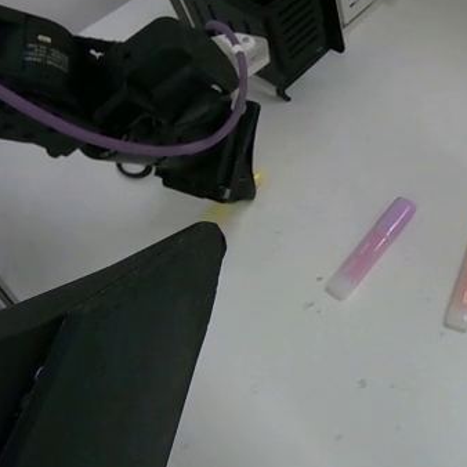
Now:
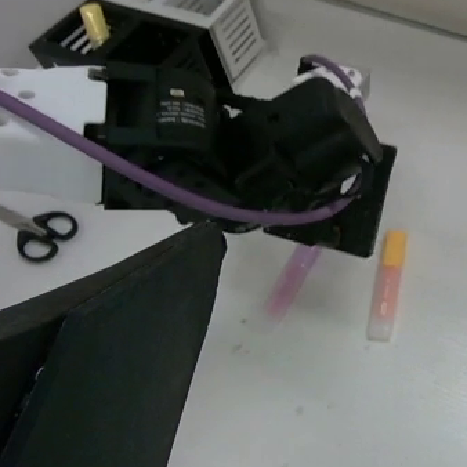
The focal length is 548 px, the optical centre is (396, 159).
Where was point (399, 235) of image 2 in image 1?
out of view
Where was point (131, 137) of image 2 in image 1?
moved
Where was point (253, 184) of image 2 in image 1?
moved
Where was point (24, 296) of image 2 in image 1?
[115, 209]
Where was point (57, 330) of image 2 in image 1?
on the gripper
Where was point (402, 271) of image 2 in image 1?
out of view
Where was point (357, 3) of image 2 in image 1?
out of view
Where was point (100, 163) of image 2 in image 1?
moved
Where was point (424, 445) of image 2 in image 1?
out of view
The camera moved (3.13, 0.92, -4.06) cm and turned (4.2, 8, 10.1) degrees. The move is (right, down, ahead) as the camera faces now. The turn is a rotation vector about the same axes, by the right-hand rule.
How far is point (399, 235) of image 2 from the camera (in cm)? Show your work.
In image 1: out of view, so can't triangulate
Estimated depth ≈ 58.9 cm
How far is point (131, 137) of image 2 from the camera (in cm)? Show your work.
In image 1: it moved, so can't triangulate
Estimated depth ≈ 28.5 cm
